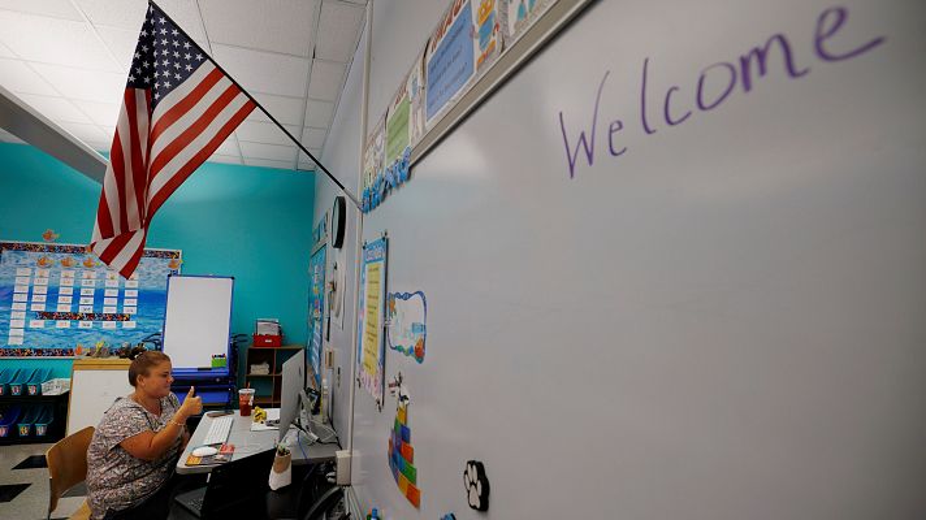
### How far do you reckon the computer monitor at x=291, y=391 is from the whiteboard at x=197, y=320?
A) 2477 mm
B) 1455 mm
A

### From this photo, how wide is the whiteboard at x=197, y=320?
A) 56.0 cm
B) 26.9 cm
A

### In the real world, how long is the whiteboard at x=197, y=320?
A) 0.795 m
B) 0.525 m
A

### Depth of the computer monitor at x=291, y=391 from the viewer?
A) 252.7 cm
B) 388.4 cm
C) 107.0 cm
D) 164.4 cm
A

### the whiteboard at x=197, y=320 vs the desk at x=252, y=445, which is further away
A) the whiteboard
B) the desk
A

